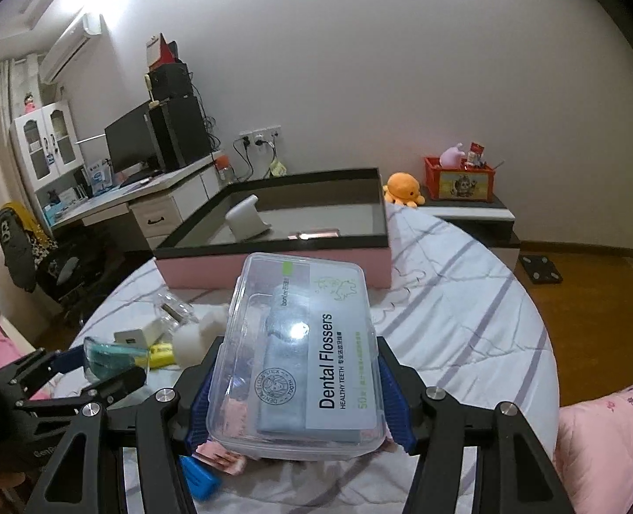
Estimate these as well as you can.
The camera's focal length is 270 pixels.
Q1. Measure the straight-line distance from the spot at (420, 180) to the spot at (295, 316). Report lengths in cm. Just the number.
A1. 138.8

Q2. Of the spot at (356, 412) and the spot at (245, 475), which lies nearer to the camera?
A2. spot at (356, 412)

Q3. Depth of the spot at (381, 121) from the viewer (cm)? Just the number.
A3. 118.3

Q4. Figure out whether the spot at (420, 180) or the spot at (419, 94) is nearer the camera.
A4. spot at (419, 94)

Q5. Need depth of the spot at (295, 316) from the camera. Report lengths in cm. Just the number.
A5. 10.4

